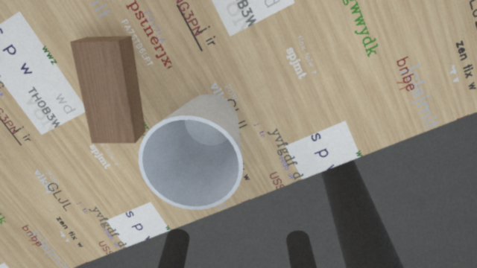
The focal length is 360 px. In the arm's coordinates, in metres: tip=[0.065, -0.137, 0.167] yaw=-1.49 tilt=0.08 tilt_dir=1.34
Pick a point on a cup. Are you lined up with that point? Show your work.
Cup: at (194, 154)
Where the gripper would land: (254, 112)
Error right in the image: about -0.055 m
Error up in the image: about -0.035 m
Image right, in the arm's axes = (cos(yaw), sin(yaw)) = (cos(-1.49), sin(-1.49)) = (0.081, -0.997)
Image up, in the arm's axes = (-sin(yaw), cos(yaw)) = (0.997, 0.081)
Move = error right * image right + error up * image up = -0.055 * (0.081, -0.997) + (-0.035) * (0.997, 0.081) = (-0.039, 0.052) m
Target = tip + move = (0.065, -0.137) + (-0.039, 0.052) = (0.026, -0.085) m
Length of the move = sqrt((-0.039)^2 + 0.052^2) = 0.065 m
Lined up (within 0.02 m)? 0.065 >= 0.02, so no
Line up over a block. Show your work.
Block: at (109, 88)
Where the gripper would land: (254, 112)
Error right in the image: about -0.126 m
Error up in the image: about 0.028 m
Image right, in the arm's axes = (cos(yaw), sin(yaw)) = (cos(-1.49), sin(-1.49)) = (0.081, -0.997)
Image up, in the arm's axes = (-sin(yaw), cos(yaw)) = (0.997, 0.081)
Move = error right * image right + error up * image up = -0.126 * (0.081, -0.997) + 0.028 * (0.997, 0.081) = (0.018, 0.128) m
Target = tip + move = (0.065, -0.137) + (0.018, 0.128) = (0.083, -0.009) m
Length of the move = sqrt(0.018^2 + 0.128^2) = 0.129 m
Lined up before the move (within 0.02 m)? 0.129 >= 0.02, so no
